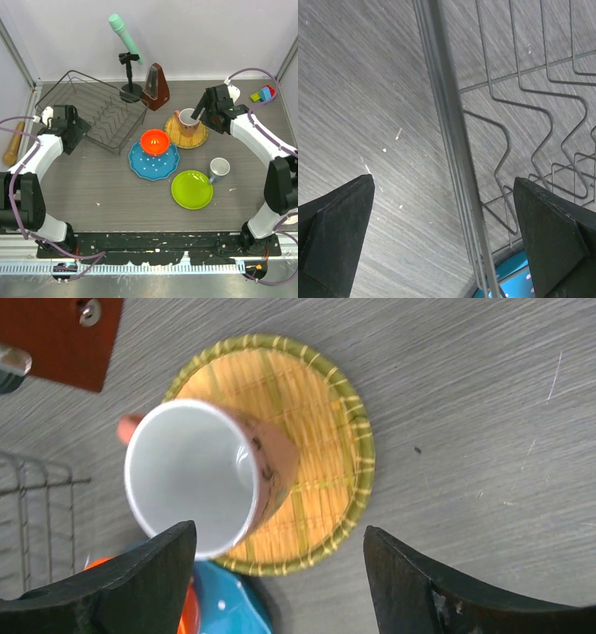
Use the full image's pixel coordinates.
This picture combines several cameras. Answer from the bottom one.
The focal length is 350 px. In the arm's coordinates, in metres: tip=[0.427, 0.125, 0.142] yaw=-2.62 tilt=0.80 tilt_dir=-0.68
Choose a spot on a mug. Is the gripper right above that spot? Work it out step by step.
Mug: pixel (198, 480)
Where the gripper would land: (333, 496)
Gap right in the image ≈ -0.076 m
Gap up in the image ≈ 0.015 m
Image right, in the arm's axes = (cos(yaw), sin(yaw)) = (cos(-2.62), sin(-2.62)) = (-0.867, -0.498)
Image up, in the arm's axes = (-sin(yaw), cos(yaw)) = (0.498, -0.867)
Move = gap right × image right + gap up × image up = -0.076 × (-0.867, -0.498) + 0.015 × (0.498, -0.867) = (0.073, 0.025) m
New position = tip + move = (0.427, 0.125) + (0.073, 0.025) = (0.500, 0.150) m
Length of the move = √(0.073² + 0.025²) = 0.077 m
Lined up (within 0.02 m)? 0.077 ≥ 0.02, so no
